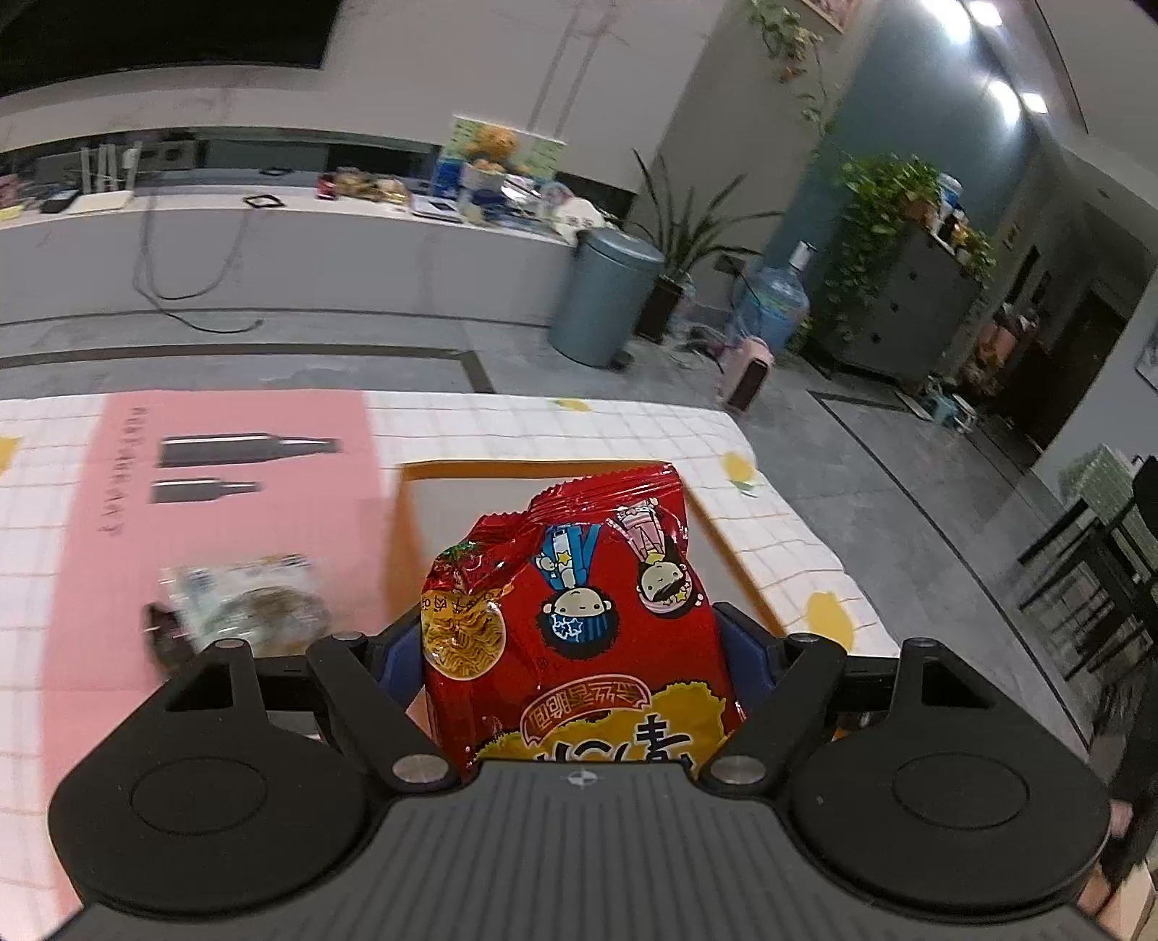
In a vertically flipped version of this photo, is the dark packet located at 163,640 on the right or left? left
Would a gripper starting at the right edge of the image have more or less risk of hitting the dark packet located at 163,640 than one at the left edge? less
